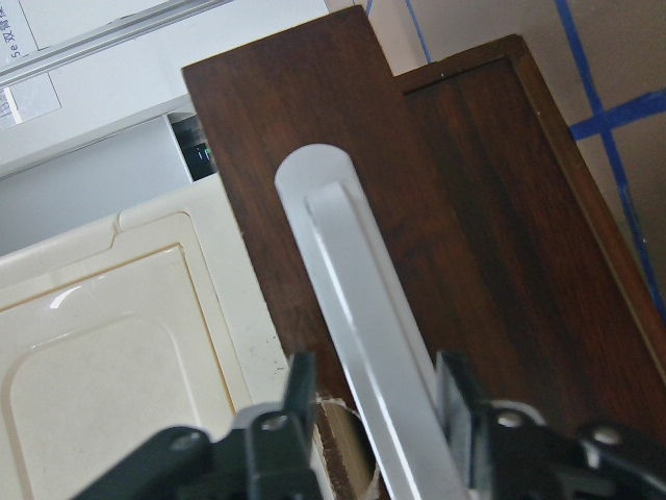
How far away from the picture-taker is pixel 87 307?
0.966 ft

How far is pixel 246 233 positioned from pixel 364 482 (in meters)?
0.100

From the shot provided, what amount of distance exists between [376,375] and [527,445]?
0.167 ft

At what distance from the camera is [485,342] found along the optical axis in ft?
0.611

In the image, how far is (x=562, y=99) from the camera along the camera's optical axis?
0.932 ft

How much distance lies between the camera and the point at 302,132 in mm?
184

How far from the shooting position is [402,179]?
185 mm

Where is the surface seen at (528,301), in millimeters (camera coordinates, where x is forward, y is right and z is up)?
(274, 105, -30)

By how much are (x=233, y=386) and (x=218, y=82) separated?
6.82 inches

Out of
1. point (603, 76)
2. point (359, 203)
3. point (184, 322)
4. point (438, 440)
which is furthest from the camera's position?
point (184, 322)

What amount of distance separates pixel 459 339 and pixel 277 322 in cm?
6.9

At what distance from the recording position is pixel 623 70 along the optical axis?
0.234 metres

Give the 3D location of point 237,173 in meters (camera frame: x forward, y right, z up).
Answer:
(0.182, -0.039, 0.028)

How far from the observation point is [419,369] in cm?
14.5

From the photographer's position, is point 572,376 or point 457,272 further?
point 572,376

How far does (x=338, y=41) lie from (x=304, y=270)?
0.293 feet

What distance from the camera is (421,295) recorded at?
183mm

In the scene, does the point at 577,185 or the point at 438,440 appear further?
the point at 577,185

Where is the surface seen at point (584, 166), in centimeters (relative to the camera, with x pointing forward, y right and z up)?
(28.5, 14.2, 4.8)

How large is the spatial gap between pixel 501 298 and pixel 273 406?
0.191 meters

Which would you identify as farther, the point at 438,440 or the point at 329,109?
the point at 329,109

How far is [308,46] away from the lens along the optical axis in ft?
0.615

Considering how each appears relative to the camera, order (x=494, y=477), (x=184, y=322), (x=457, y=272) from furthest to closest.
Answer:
1. (x=184, y=322)
2. (x=457, y=272)
3. (x=494, y=477)
